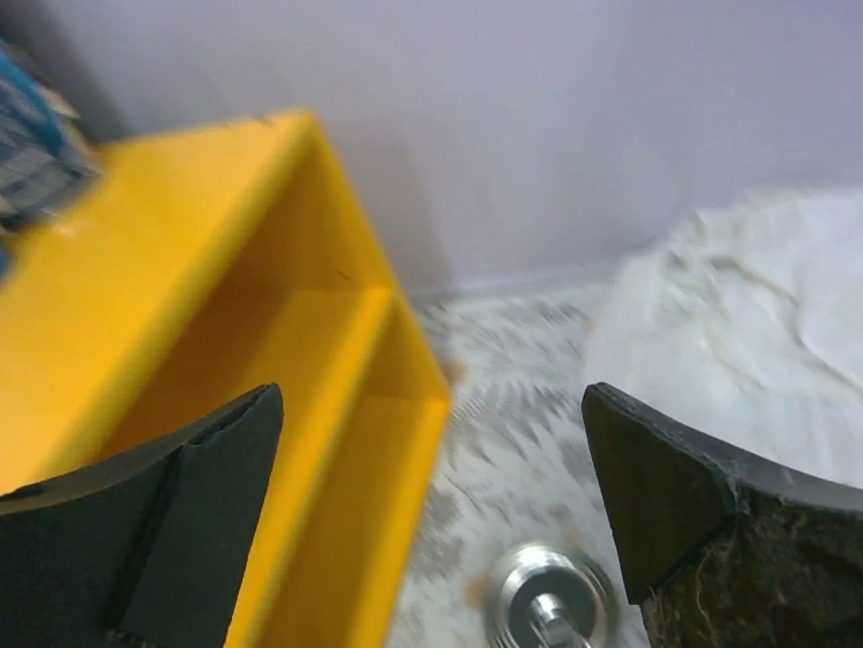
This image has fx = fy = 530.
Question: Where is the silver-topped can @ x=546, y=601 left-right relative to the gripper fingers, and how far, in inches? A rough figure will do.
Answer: Best guess: 3 inches right.

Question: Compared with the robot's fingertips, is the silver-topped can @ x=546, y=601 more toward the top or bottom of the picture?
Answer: The silver-topped can @ x=546, y=601 is closer to the bottom edge than the robot's fingertips.

